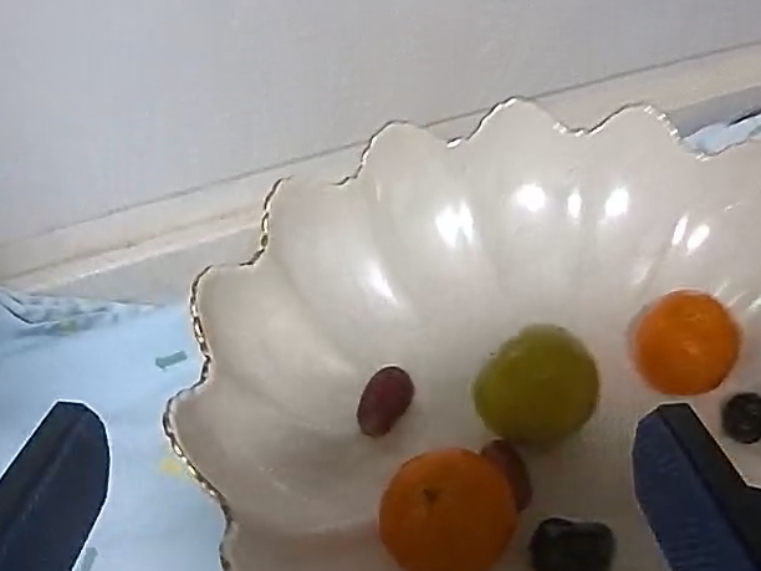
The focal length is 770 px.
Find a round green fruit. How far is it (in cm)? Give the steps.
Position in the image: (534, 386)
Edge pixels: (492, 435), (583, 345)
Size in pixels = √((583 - 492)² + (435 - 345)²) = 128 px
True size ≈ 4.6 cm
Distance = focal length · true size / size in pixels = 770 · 4.6 / 128 = 27.7 cm
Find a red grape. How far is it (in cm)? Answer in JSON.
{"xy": [386, 399], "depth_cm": 29.1}
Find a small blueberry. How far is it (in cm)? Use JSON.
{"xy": [749, 419], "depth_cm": 26.2}
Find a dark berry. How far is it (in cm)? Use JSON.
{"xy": [571, 555], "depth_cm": 22.4}
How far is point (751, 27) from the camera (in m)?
0.405
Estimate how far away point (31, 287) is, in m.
0.337
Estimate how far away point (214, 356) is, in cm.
26.6
